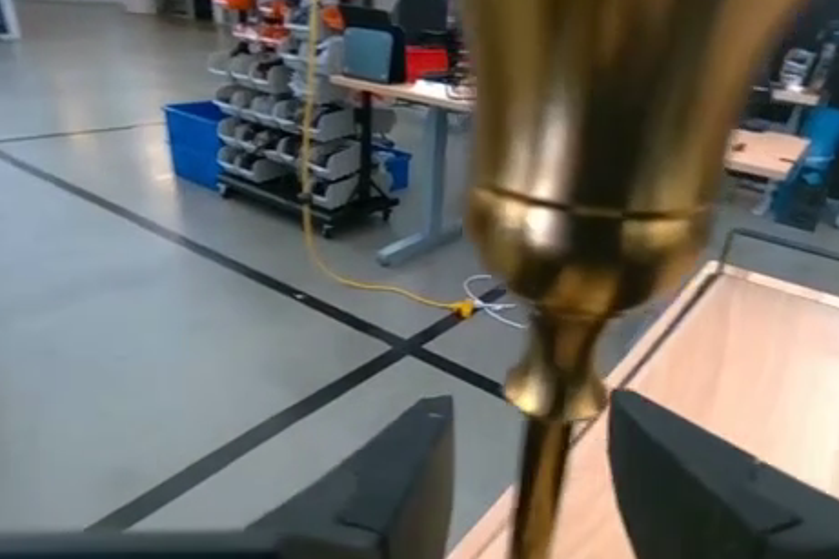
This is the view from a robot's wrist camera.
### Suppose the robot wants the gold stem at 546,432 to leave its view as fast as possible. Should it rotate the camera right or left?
Left

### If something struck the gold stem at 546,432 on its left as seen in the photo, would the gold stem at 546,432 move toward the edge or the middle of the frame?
The edge

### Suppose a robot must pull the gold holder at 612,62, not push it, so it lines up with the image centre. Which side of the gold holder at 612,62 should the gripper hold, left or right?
Left

